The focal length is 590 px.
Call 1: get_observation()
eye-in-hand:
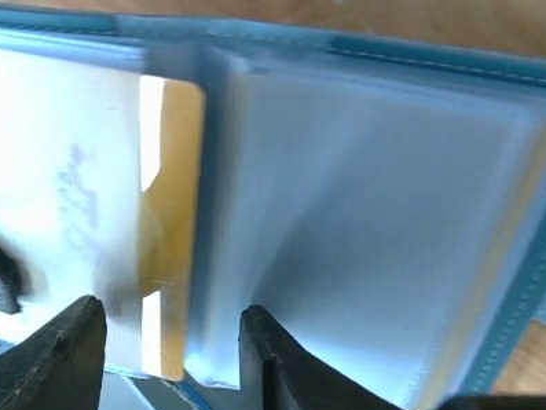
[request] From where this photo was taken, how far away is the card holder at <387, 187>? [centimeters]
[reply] 11.9
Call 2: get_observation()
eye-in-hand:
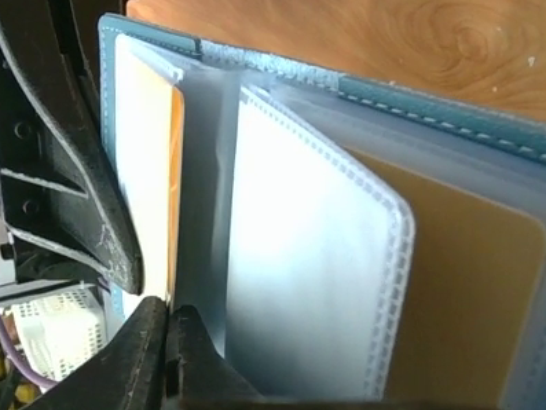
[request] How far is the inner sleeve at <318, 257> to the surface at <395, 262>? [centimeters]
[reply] 1.9
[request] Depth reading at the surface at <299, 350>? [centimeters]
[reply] 10.7
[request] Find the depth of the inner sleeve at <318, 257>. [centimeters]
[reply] 9.9
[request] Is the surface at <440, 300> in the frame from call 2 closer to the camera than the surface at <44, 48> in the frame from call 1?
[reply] Yes.
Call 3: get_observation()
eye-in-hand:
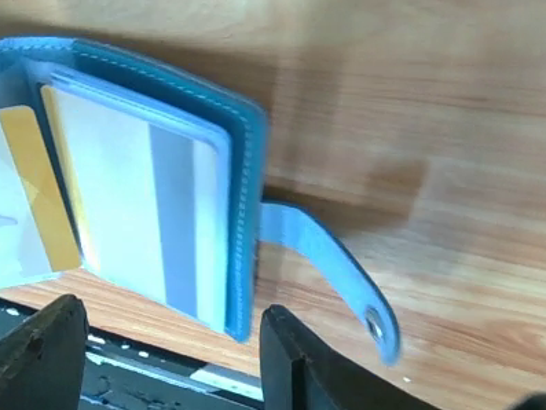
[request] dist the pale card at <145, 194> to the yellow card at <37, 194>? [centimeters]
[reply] 3.8
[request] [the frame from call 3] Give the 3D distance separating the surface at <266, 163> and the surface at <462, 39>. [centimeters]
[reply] 6.1
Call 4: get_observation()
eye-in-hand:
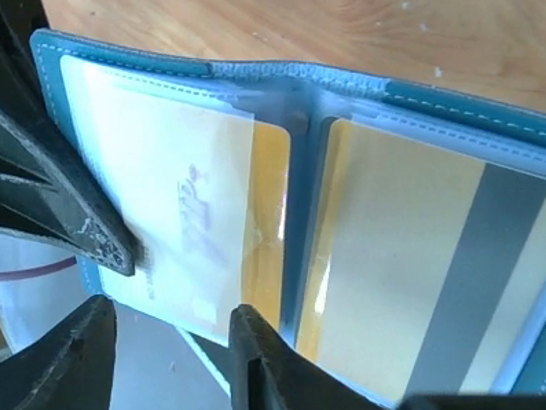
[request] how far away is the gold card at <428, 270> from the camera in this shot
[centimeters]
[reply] 14.2
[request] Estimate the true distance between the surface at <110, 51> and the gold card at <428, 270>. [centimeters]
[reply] 9.5
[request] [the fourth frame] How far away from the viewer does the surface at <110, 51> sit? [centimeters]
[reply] 15.0
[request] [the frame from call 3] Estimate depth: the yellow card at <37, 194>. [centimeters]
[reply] 17.7
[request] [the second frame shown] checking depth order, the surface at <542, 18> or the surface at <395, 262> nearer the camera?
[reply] surface at <395, 262>
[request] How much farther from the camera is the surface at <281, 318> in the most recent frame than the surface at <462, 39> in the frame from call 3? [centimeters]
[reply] 3.9
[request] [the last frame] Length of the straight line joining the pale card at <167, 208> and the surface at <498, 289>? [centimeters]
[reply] 8.9
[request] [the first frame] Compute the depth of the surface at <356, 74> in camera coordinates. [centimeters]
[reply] 11.1
